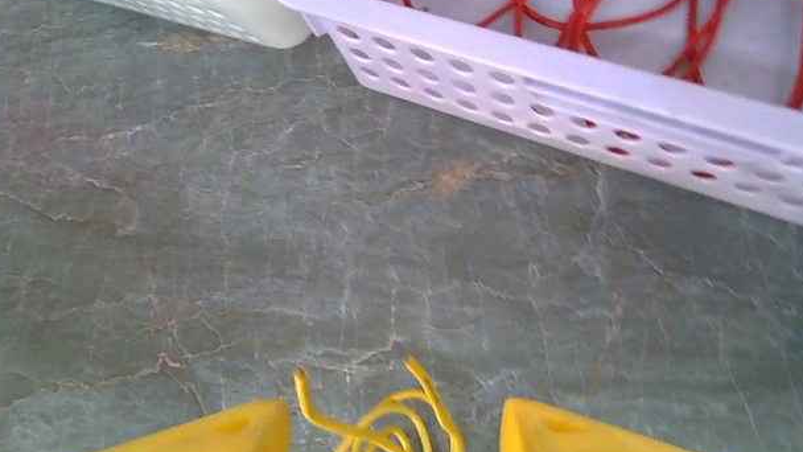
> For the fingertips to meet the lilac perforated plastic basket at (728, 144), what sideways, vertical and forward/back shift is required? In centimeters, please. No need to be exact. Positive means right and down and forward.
[9, -3, 6]
